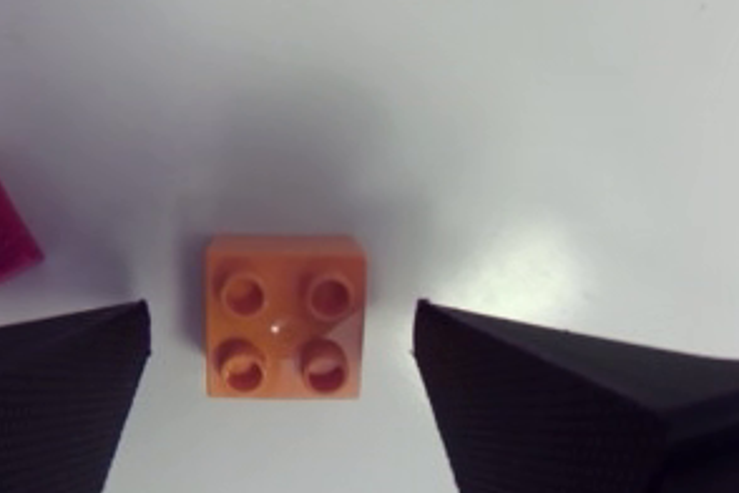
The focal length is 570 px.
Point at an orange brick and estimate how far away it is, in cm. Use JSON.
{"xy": [287, 282], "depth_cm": 10.7}
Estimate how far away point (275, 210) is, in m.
0.127
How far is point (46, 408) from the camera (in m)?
0.070
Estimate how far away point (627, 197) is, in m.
0.129
